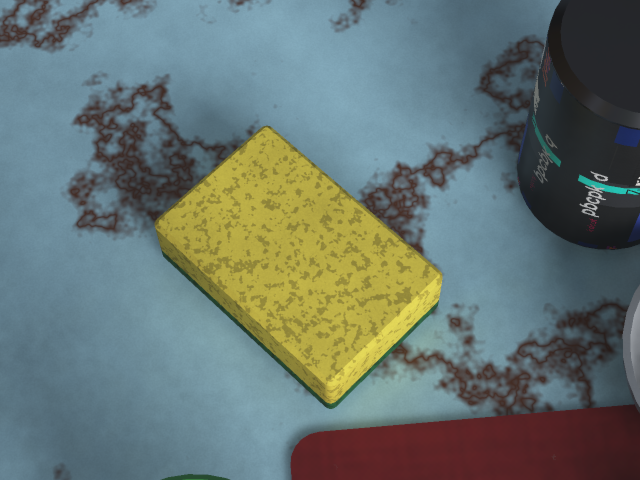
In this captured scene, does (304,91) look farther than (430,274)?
Yes

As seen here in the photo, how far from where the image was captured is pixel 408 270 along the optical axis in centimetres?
55.9

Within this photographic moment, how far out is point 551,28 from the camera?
51.8 centimetres

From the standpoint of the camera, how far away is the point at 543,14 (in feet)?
2.129

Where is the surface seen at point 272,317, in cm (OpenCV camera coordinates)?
(-1.9, 3.1, 55.1)

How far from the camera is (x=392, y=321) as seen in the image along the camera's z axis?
1.804 ft

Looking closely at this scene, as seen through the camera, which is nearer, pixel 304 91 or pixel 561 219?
pixel 561 219

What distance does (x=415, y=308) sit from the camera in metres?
0.557

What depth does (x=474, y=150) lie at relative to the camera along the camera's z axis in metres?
0.618

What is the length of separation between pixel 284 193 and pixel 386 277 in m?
0.057

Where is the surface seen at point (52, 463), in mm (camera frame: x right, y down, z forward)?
(-108, 90, 558)

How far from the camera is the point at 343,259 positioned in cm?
56.1

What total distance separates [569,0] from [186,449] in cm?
23.3

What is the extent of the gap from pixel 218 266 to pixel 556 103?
150 mm

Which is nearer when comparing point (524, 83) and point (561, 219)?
point (561, 219)

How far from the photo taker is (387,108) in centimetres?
62.8

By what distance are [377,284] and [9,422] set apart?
0.161m

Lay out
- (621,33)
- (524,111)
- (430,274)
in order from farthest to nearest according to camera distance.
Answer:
(524,111), (430,274), (621,33)

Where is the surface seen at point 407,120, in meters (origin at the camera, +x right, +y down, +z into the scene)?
(0.040, -0.054, 0.625)

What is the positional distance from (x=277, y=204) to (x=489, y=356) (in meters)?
0.109

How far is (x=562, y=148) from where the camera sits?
53.8 cm

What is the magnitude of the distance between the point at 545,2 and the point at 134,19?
19.4cm

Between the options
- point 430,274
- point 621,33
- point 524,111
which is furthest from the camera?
point 524,111
